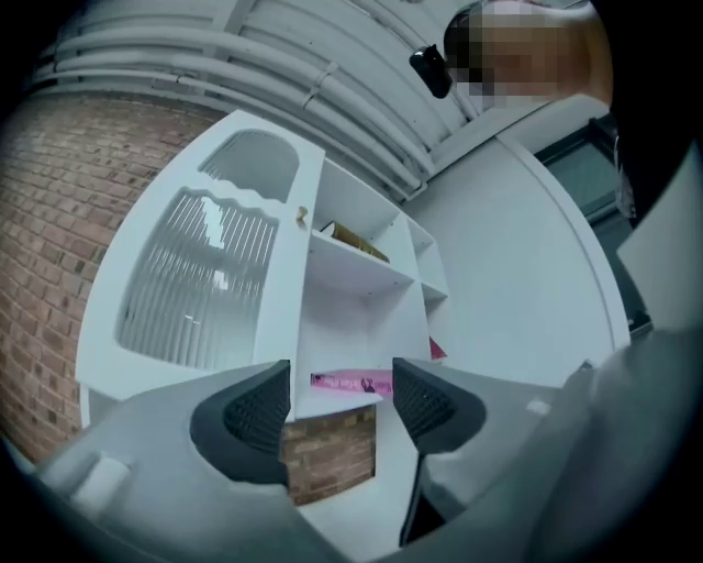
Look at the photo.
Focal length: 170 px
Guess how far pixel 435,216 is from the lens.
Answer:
Approx. 1218 mm
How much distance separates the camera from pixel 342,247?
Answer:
Approx. 374 mm
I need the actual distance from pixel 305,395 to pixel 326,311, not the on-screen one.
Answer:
Approx. 304 mm
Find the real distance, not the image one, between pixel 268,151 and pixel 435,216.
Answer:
Approx. 1274 mm
